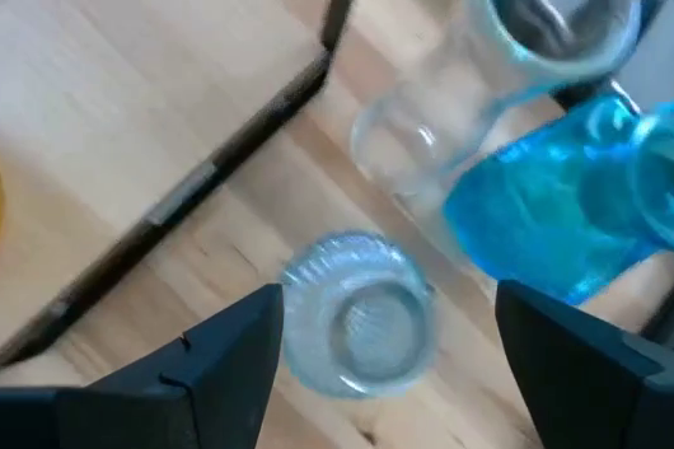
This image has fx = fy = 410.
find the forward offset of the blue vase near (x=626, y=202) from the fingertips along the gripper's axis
27 mm.

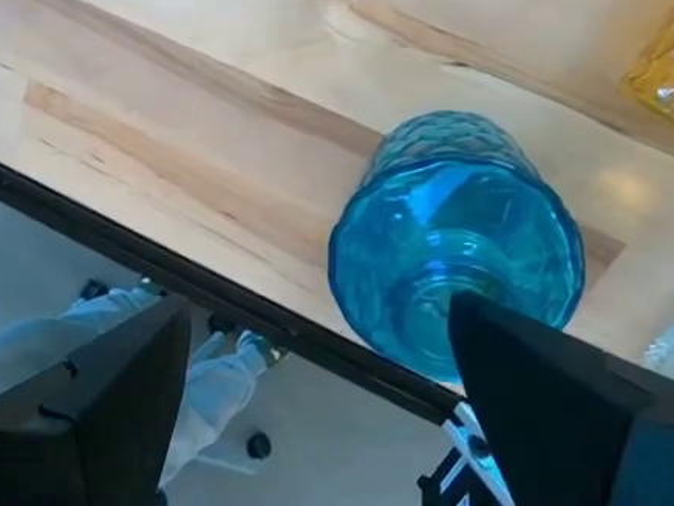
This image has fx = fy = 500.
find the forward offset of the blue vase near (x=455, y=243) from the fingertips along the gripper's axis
9 mm.

